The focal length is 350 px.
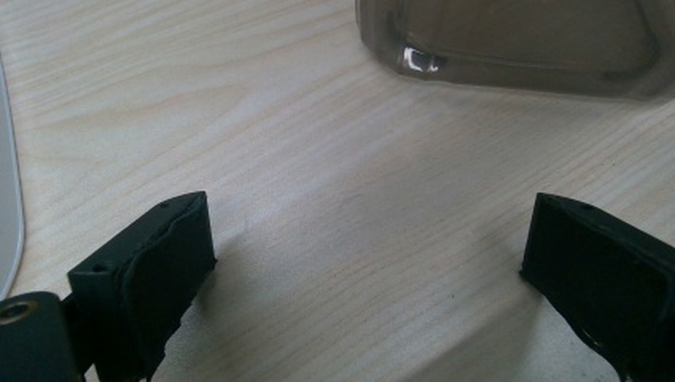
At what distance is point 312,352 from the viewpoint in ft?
0.306

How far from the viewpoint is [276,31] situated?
0.145m

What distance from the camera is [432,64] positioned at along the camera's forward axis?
13.5 cm

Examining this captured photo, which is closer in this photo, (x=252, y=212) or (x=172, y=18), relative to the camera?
(x=252, y=212)

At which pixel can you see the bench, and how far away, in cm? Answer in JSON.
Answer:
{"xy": [319, 159], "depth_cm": 11.8}

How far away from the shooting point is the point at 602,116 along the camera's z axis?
125 mm

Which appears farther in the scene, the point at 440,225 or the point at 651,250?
the point at 440,225

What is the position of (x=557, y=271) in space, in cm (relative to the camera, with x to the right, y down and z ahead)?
(5.0, 1.8, 7.8)

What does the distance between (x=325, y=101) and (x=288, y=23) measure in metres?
0.045

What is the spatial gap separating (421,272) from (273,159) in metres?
0.061

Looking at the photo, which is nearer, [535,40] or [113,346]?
[113,346]

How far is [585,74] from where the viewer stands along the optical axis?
132mm

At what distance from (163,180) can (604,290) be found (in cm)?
12.3

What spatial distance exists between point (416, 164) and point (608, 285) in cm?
6.3

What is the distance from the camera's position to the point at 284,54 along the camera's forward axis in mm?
139

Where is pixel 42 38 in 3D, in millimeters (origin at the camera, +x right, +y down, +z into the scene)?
(-124, -64, 144)

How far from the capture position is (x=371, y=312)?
0.319 feet

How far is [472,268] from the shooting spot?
103 mm
